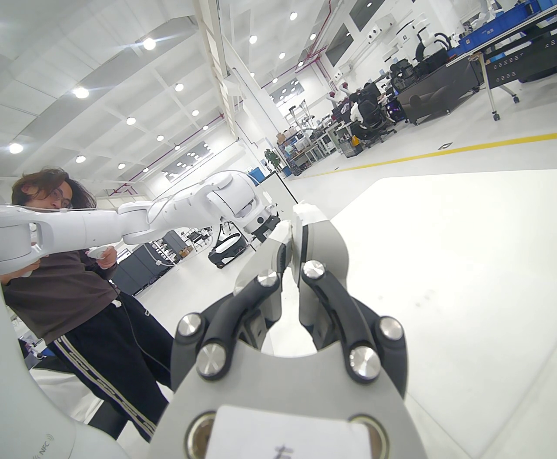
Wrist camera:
how far away is the surface at <405, 106> from the camera in this shot
In centimetres, please. Answer: That's 393.6cm.
how far away is the surface at <166, 178> from the camera in this shot
In centimetres, please. Answer: That's 677.6cm.
how far away is the surface at <436, 294> from the camera in this shot
In centimetres, please. Answer: That's 30.2cm.
how far away is the surface at <384, 288> from the camera in this shot
In centimetres, please. Answer: That's 37.2cm.
how far away is the surface at <397, 315> from the camera in this shot
In centimetres, please. Answer: That's 31.4cm.
how far away is the surface at <156, 227> from the camera in this shot
In centimetres, please. Answer: That's 50.2cm.
Along the viewing direction, how far away is the surface at <503, 101> (centimetres)? Answer: About 235.8cm from the camera.
